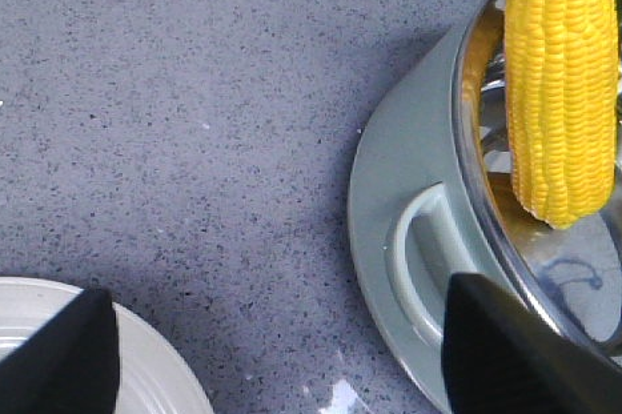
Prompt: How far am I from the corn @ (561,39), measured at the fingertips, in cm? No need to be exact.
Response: About 21 centimetres

